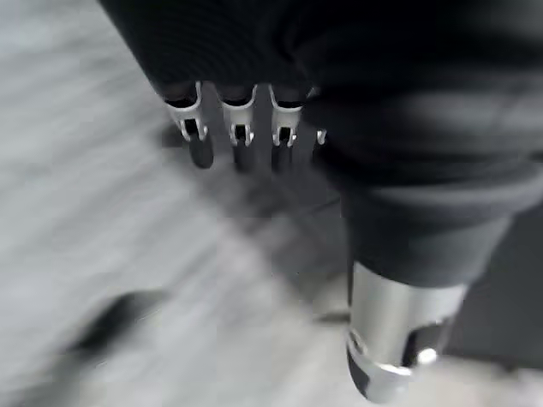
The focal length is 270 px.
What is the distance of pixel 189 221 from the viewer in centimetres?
65.6

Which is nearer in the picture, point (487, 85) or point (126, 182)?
point (487, 85)

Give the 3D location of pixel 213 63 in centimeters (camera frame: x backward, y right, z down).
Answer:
(-7.5, -1.5, -3.7)

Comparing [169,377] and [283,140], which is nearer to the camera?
[283,140]

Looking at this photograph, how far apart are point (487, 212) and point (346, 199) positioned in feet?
0.110

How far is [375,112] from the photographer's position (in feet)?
0.184

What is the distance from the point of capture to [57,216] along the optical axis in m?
0.553

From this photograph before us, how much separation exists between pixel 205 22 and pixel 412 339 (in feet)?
0.355

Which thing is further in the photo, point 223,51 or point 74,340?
point 74,340

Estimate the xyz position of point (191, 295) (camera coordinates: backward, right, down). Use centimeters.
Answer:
(-60.6, -18.1, 20.8)

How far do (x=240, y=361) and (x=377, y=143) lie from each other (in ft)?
2.194

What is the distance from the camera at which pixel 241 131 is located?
0.565 feet

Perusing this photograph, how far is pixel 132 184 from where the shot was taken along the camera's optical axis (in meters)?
0.628

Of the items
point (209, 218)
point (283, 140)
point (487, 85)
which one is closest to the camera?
point (487, 85)

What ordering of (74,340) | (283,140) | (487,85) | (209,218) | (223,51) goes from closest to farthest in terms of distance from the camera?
(487,85), (223,51), (283,140), (74,340), (209,218)

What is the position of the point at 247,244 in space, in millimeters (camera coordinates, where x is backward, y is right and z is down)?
(-704, -61, 109)

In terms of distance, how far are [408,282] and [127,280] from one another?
61.0 cm

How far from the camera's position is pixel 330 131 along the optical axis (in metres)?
0.070

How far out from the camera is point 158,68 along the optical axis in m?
0.082

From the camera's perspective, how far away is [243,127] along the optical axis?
168mm

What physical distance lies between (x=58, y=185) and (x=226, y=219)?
1.160ft

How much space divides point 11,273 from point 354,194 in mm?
667

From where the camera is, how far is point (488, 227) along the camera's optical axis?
66 mm
